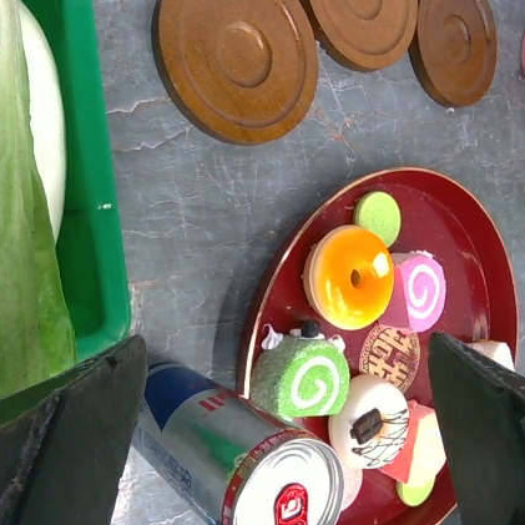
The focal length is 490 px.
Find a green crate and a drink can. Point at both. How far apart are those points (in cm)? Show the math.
Green crate: at (61, 4), depth ≈ 18.7 cm
Drink can: at (263, 481), depth ≈ 17.3 cm
Offset across the image ≈ 19.5 cm
Depth offset = 18.7 − 17.3 = 1.4 cm
Straight-line distance = √(offset across the image² + depth offset²) = √(19.5² + 1.4²) = 19.6 cm
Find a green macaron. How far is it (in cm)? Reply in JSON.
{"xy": [377, 213], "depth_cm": 36.3}
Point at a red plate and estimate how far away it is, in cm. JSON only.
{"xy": [447, 223], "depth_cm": 42.8}
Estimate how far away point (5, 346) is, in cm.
12.8
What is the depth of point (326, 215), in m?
0.344
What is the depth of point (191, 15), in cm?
27.0
